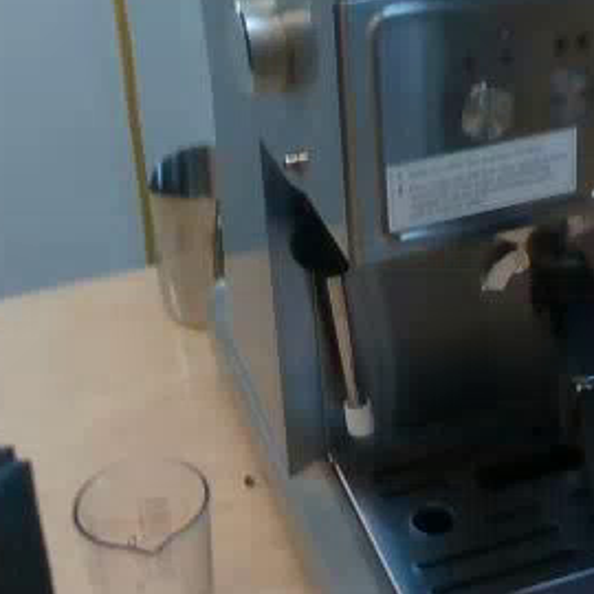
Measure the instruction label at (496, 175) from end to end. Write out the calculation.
Real size ≈ 6.9 cm
Edges: (387, 201), (575, 157)
Size in pixels = √((575 − 387)² + (201 − 157)²) = 193 px
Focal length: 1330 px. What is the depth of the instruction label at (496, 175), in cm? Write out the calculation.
Distance from the camera = focal length × real size / size in pixels = 1330 × 6.9 / 193 = 47.5 cm
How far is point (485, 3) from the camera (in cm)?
41.7
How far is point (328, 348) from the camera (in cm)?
60.1
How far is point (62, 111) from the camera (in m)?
1.083
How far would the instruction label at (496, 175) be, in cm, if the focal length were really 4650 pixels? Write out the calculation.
Distance from the camera = focal length × real size / size in pixels = 4650 × 6.9 / 193 = 166.2 cm
